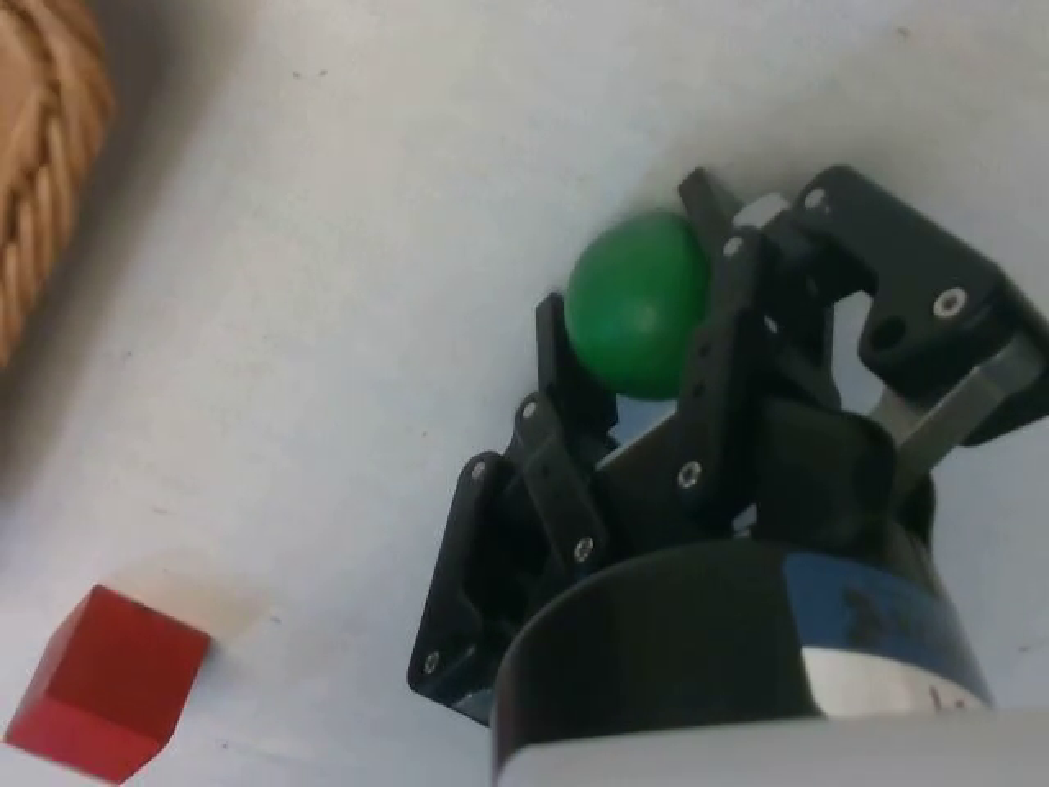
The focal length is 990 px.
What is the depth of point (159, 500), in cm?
34.7
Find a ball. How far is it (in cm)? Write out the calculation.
Pixel: (640, 305)
Edges: (606, 388), (665, 211)
Size in pixels = √((665 - 606)² + (388 - 211)²) = 187 px
Real size ≈ 4.7 cm
Depth = focal length · real size / size in pixels = 990 · 4.7 / 187 = 24.9 cm
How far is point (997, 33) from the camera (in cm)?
21.6
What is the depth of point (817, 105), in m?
0.230
